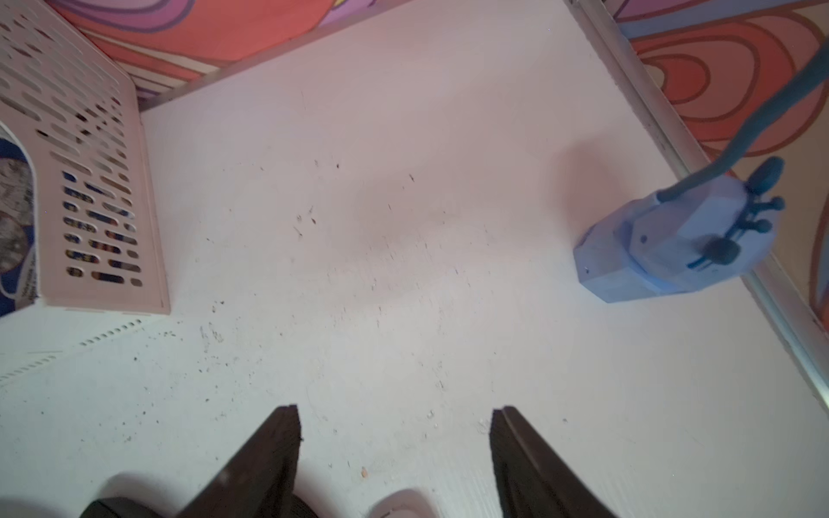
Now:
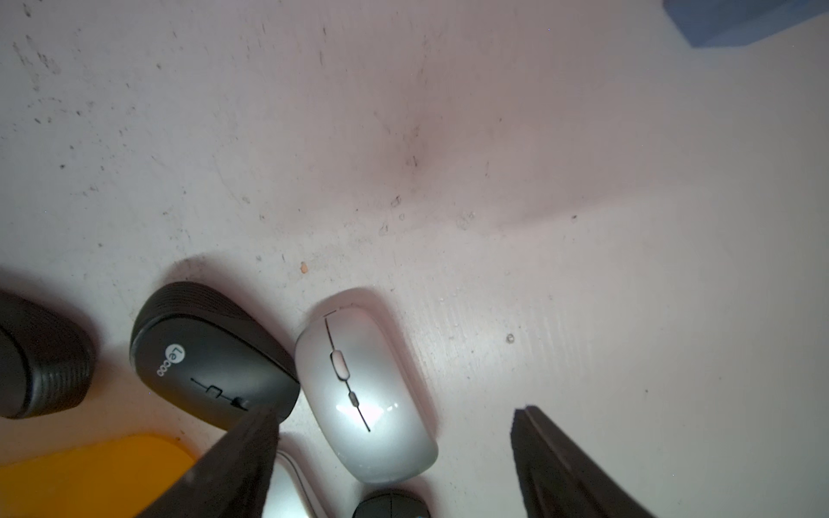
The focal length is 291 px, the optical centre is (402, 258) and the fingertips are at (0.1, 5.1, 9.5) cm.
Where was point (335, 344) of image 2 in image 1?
out of view
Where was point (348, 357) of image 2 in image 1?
out of view
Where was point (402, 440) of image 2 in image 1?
out of view
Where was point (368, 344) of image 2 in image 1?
out of view
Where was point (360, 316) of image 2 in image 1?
[409, 515]
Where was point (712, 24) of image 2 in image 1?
[606, 290]
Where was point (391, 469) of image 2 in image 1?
out of view
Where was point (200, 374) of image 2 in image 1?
out of view
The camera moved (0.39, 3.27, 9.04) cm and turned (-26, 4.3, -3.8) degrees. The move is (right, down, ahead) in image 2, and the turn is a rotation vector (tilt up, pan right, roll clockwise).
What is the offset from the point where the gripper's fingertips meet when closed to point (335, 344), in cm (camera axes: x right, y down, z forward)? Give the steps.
In image 1: out of view, so can't triangulate
Depth by eye ≈ 16.4 cm
Right of the camera ≈ -3.8 cm
Down from the camera ≈ 4.5 cm
From the fingertips = (right, down, depth) − fingertips = (-3.8, 4.5, 16.4) − (0.1, 5.1, 9.5) = (-3.9, -0.6, 6.9) cm
Is that point where the fingertips would close? no
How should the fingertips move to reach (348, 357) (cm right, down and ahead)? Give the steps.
In image 1: out of view, so can't triangulate
Depth by eye ≈ 16.3 cm
Right of the camera ≈ -3.0 cm
Down from the camera ≈ 5.2 cm
From the fingertips = (right, down, depth) − fingertips = (-3.0, 5.2, 16.3) − (0.1, 5.1, 9.5) = (-3.1, 0.1, 6.8) cm
Is that point where the fingertips would close? no
